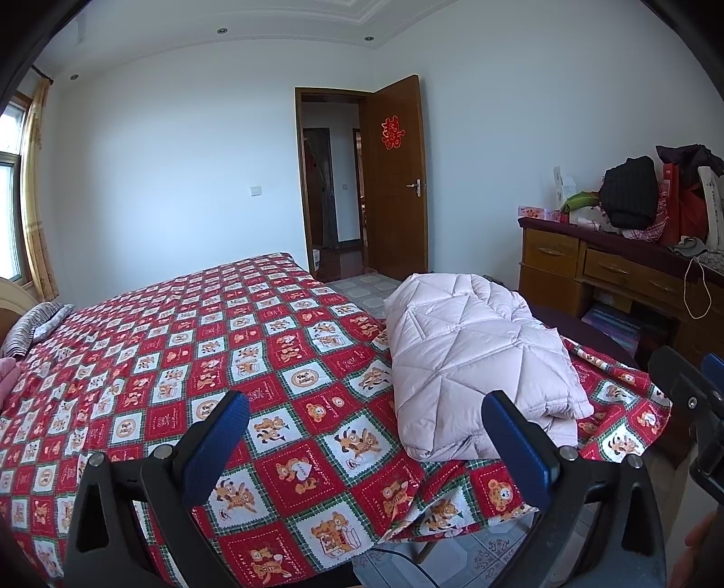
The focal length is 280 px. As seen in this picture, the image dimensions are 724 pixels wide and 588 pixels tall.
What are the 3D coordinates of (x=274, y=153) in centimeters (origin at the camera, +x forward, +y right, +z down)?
(214.0, -81.3, -142.8)

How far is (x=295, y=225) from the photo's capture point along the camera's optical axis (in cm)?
249.5

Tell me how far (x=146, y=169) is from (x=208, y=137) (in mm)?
604

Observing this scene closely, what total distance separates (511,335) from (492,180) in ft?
5.905

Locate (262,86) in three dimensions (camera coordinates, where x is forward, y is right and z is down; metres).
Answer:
(1.803, -0.934, -2.053)

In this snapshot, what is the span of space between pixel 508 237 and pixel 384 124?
5.389 feet

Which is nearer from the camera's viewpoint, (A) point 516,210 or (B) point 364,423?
(B) point 364,423

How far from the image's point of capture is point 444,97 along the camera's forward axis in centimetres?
173.9

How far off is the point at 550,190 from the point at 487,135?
24.94 inches

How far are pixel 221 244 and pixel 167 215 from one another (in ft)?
1.910

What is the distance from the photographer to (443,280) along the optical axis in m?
0.493

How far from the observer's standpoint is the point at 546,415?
269 mm

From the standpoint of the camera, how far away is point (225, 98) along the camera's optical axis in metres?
1.683

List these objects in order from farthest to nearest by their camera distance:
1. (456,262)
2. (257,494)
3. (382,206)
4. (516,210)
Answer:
(382,206), (456,262), (516,210), (257,494)

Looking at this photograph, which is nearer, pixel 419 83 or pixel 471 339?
pixel 471 339

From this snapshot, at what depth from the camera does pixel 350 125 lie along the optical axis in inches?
152.01

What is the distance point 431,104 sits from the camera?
1.874 m

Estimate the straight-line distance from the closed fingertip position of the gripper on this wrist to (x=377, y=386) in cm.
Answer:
31.7

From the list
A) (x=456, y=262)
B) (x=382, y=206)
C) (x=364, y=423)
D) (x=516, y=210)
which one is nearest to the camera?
(x=364, y=423)

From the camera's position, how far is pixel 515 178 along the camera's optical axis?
1522 mm

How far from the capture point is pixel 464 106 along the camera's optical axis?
1.620 meters

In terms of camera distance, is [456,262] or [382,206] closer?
[456,262]

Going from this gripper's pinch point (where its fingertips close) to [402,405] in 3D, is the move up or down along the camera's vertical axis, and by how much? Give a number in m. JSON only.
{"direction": "down", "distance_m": 0.076}

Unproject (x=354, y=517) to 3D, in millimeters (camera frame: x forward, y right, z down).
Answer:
(256, -12, 236)

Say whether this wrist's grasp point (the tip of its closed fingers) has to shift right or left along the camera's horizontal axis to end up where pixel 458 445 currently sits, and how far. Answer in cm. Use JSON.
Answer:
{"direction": "right", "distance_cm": 9.7}

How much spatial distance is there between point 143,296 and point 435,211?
2253mm

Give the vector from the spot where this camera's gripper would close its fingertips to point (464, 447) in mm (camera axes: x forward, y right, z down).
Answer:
(123, 105, 108)
